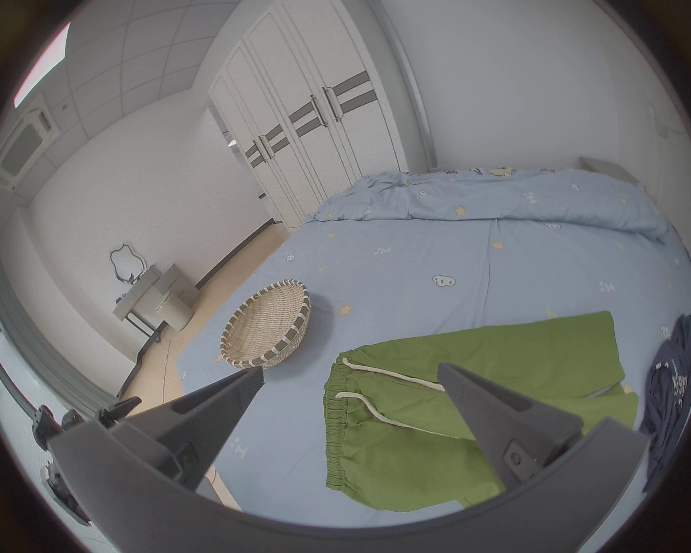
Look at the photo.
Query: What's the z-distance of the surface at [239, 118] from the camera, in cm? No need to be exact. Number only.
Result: 124
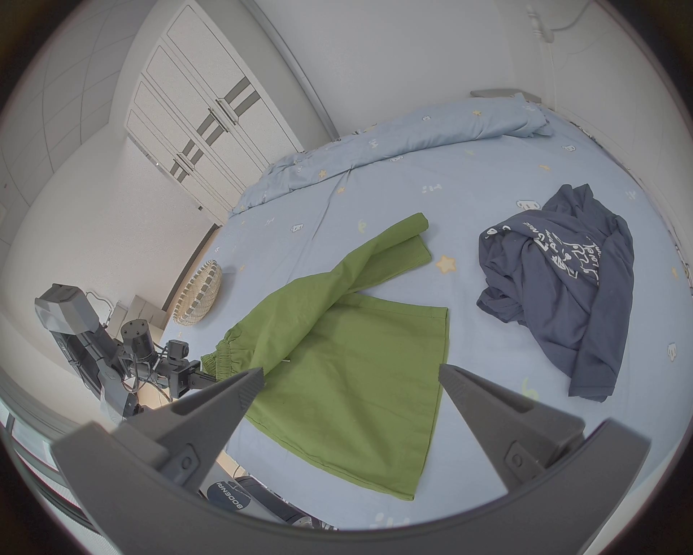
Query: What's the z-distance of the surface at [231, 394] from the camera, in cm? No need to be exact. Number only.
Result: 6
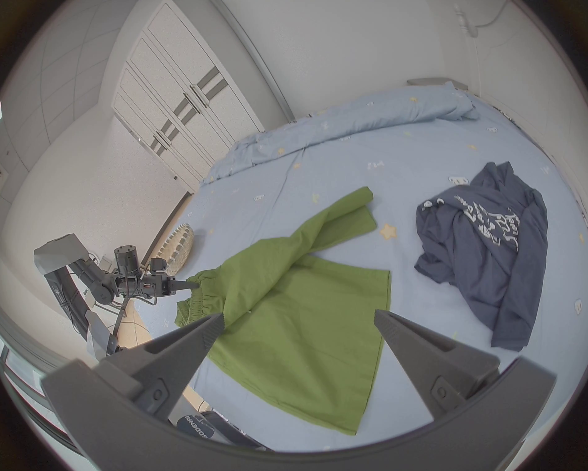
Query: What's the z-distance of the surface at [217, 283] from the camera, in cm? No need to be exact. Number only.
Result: 37
